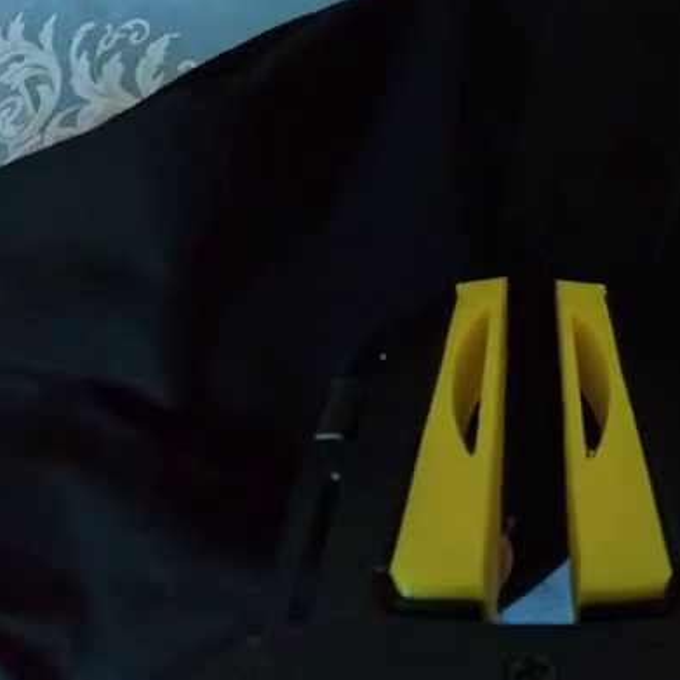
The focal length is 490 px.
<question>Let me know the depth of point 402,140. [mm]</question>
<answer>346 millimetres, roughly.</answer>
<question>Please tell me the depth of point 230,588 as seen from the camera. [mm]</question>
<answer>Roughly 318 millimetres.</answer>
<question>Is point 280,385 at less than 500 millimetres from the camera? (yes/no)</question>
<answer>Yes.</answer>
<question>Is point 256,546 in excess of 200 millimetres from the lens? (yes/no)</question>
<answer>Yes.</answer>
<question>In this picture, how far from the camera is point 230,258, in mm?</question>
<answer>It's about 343 millimetres away.</answer>
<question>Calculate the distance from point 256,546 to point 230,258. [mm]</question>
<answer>I'd say 190 millimetres.</answer>
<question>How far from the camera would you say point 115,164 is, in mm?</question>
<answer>Close to 341 millimetres.</answer>
